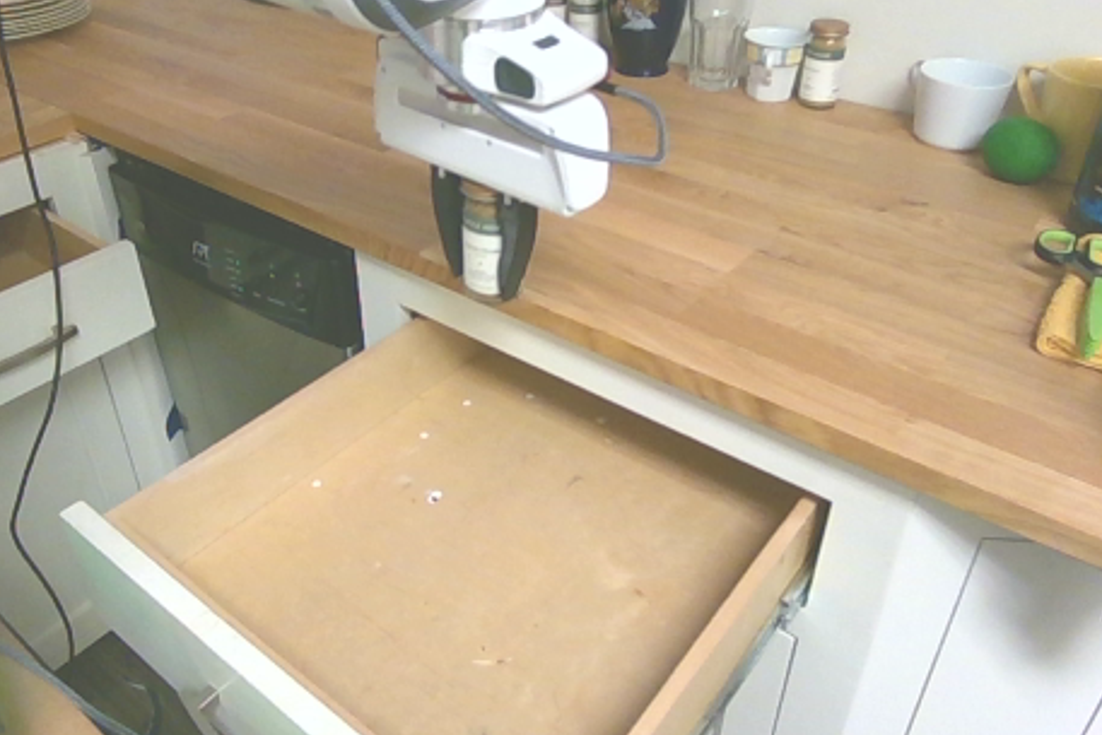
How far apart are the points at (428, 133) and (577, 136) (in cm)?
13.5
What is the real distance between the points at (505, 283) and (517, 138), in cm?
12.3
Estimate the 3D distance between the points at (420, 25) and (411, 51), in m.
0.153
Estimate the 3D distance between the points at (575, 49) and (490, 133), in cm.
8.1
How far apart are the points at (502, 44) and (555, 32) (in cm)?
4.6
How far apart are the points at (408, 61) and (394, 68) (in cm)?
1.4
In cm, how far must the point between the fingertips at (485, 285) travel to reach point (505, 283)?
3.8
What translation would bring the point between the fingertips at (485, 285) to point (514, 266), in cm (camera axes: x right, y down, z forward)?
2.2, -1.4, -4.0
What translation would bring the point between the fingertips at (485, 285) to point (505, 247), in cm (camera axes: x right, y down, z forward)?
1.4, -2.7, -5.3
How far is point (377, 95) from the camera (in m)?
0.704
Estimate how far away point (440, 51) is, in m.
0.600
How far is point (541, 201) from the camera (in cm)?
62.8
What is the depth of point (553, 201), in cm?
62.0
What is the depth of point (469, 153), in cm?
65.9
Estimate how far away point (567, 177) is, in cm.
59.8
